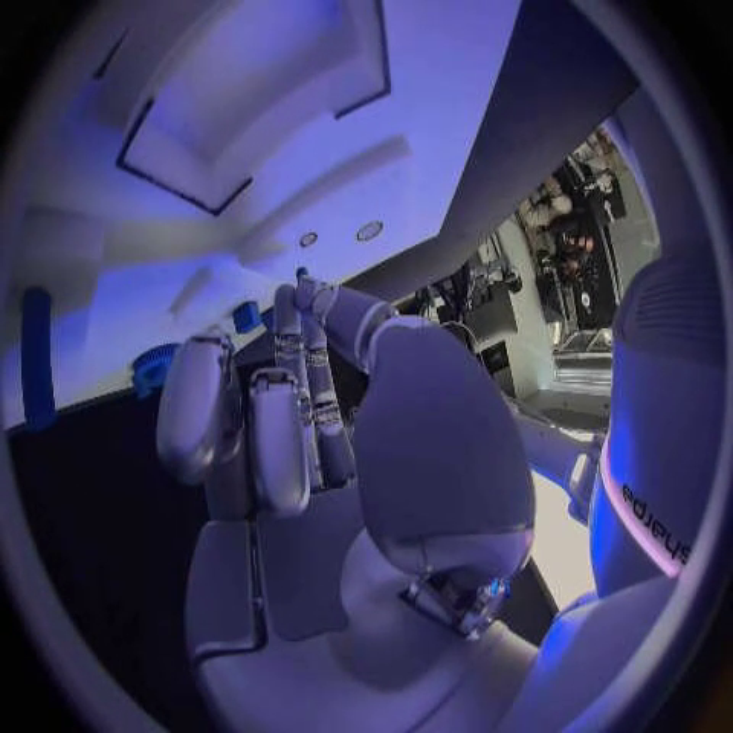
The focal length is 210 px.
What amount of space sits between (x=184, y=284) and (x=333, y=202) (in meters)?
0.10

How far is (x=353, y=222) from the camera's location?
0.13 meters

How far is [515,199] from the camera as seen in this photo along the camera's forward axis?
19.5cm

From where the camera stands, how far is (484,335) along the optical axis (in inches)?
56.84

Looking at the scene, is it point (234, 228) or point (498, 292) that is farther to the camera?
point (498, 292)

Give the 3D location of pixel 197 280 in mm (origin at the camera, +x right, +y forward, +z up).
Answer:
(-105, 103, 44)

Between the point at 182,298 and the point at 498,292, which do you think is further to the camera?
the point at 498,292

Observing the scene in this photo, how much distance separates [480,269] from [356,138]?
169.1cm

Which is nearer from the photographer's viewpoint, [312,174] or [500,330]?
[312,174]

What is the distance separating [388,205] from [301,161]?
7.9 cm

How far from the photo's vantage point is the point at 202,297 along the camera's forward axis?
0.396 feet

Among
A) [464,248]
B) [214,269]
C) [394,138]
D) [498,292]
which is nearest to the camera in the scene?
[394,138]

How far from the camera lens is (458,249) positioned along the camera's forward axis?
0.36m

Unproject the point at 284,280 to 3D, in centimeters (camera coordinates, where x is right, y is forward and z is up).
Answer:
(-6.7, 16.8, 6.1)

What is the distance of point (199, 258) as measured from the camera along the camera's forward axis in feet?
0.29

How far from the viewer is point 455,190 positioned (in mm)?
145

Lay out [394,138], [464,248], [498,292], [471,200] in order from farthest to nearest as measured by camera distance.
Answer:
[498,292] → [464,248] → [471,200] → [394,138]

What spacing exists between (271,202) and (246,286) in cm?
7.4

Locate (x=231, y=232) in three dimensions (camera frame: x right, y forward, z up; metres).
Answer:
(-0.070, 0.089, 0.057)

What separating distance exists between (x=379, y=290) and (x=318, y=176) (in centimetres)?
33.6

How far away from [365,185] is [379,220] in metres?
0.05

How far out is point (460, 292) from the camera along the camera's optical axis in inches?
27.17

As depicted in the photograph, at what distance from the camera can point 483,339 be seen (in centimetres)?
143.8
